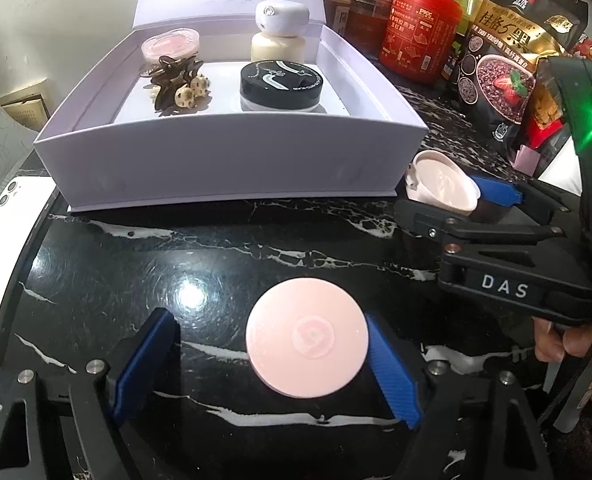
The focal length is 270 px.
Input: Quick one: the black marble table at pixel <197, 253> or the black-lidded jar at pixel <281, 85>, which is farther out from the camera?
1) the black-lidded jar
2) the black marble table
Output: 1) the black-lidded jar
Input: camera to the white rounded case at pixel <281, 17> longer than camera to the round pink lid at pixel <306, 337>?
1) No
2) Yes
Output: 2) Yes
Input: Report the depth value at the cream jar at pixel <277, 48>.
1) 0.20 metres
2) 0.58 metres
3) 0.34 metres
4) 1.00 metres
Output: 1) 0.20 metres
Input: what depth is the box at pixel <232, 160> at
1) 0.13 metres
2) 0.25 metres
3) 0.46 metres
Output: 1) 0.13 metres
